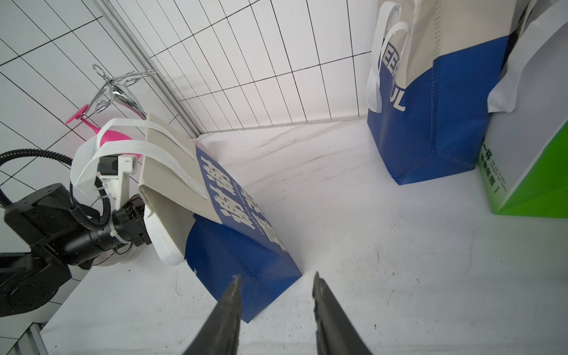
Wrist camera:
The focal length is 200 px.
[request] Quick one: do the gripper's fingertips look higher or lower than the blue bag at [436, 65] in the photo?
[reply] Lower.
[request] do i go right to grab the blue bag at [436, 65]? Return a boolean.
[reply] True
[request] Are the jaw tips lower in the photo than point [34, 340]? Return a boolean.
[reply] False.
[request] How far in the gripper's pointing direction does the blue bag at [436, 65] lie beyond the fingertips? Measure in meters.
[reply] Approx. 0.195 meters.
